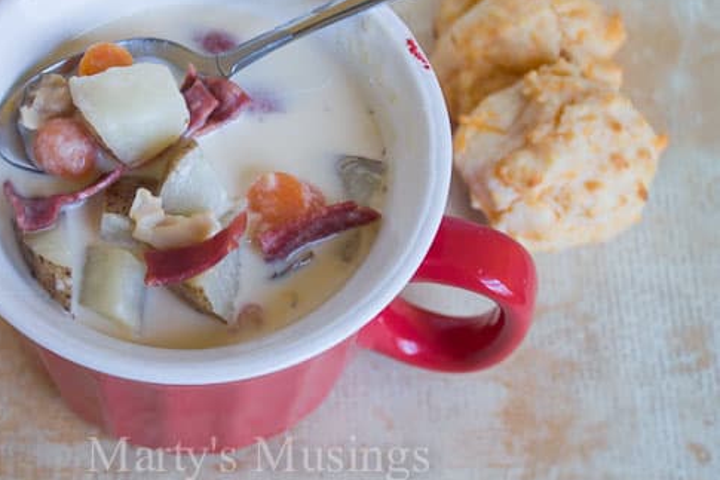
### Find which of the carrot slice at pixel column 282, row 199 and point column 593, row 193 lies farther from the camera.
point column 593, row 193

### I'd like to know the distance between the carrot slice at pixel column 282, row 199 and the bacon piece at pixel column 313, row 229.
Close to 0.011 m.

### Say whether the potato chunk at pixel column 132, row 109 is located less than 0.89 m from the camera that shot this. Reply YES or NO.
YES

